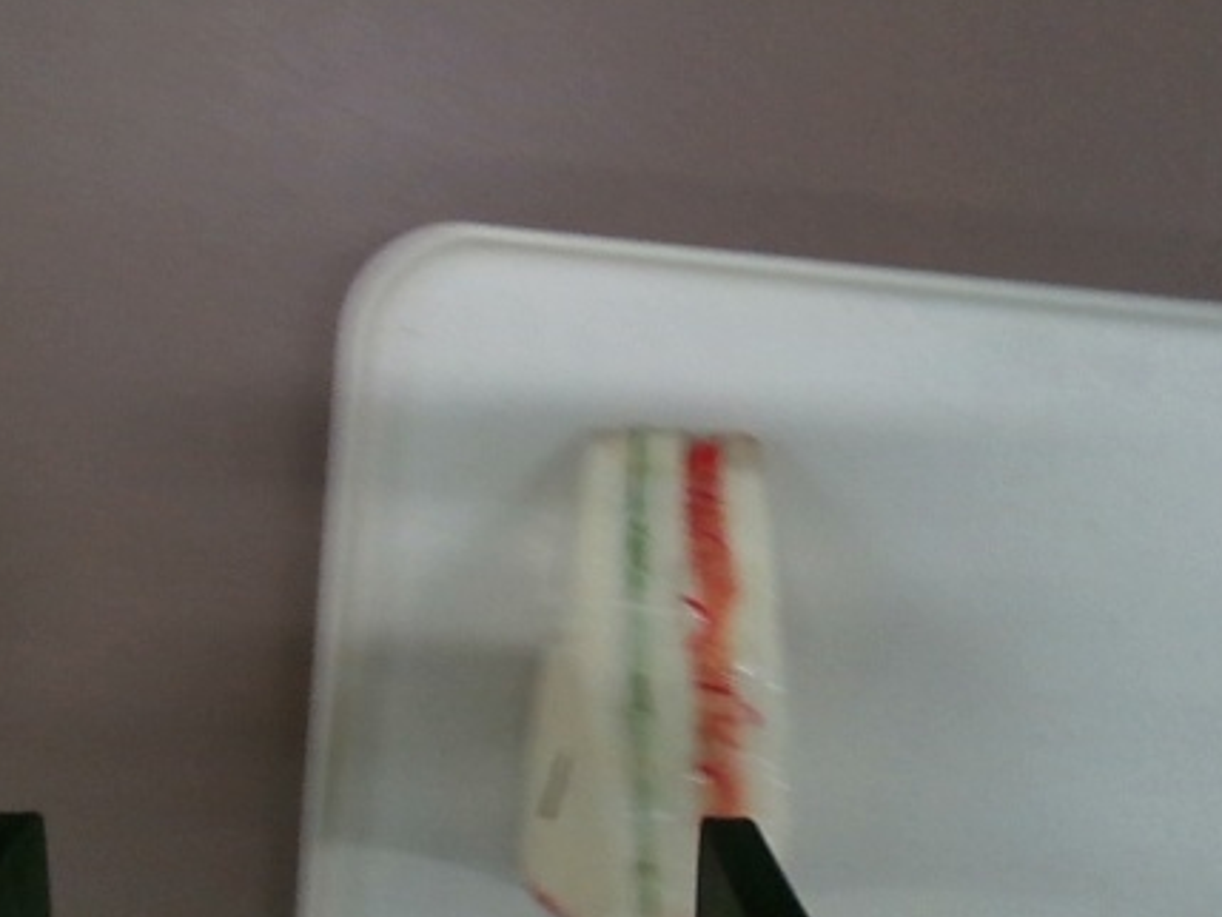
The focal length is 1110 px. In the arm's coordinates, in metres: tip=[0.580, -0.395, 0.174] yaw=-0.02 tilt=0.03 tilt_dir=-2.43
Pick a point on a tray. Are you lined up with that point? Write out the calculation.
Tray: pixel (1072, 511)
Going straight down, the gripper lands at: (431, 545)
Gap right in the picture ≈ 0.190 m
Gap up in the picture ≈ 0.009 m
Picture right, in the arm's axes = (cos(yaw), sin(yaw)) = (cos(-0.02), sin(-0.02)) = (1.000, -0.020)
Picture up, in the arm's axes = (-sin(yaw), cos(yaw)) = (0.020, 1.000)
Move = gap right × picture right + gap up × picture up = 0.190 × (1.000, -0.020) + 0.009 × (0.020, 1.000) = (0.190, 0.005) m
Goal = tip + move = (0.580, -0.395) + (0.190, 0.005) = (0.770, -0.390) m
Length of the move = √(0.190² + 0.005²) = 0.190 m
Lined up (within 0.02 m)? 0.190 ≥ 0.02, so no
